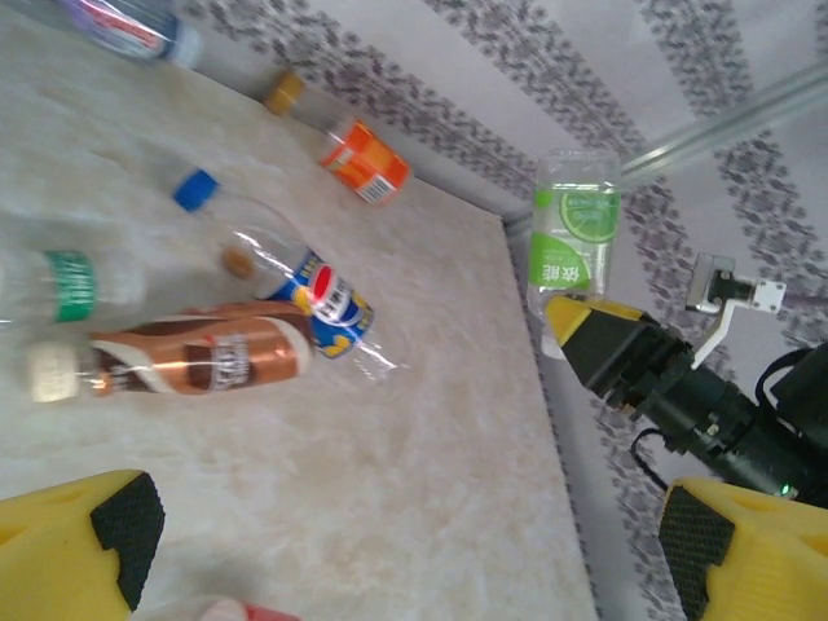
Operator: Which side of the green bottle at [576, 238], right or left from the camera's view, can a gripper come in from sideways with no risk of bumping the brown bottle at [196, 366]?
Robot: right
Operator: In 'from the camera, the brown bottle at [196, 366] is on the ___ of the green bottle at [576, 238]', which option is correct, left or right?
Robot: left
Operator: If the camera's view of one object were obstructed by the other after lining them up, which would be doing the obstructing, the brown bottle at [196, 366] or the orange bottle at [365, 161]?
Robot: the brown bottle
Operator: Plotting raw top-origin pixel (x, y) centers on a standard y-up chart, which point sits nearer the chart's top, the brown bottle at [196, 366] or the orange bottle at [365, 161]?
Robot: the brown bottle
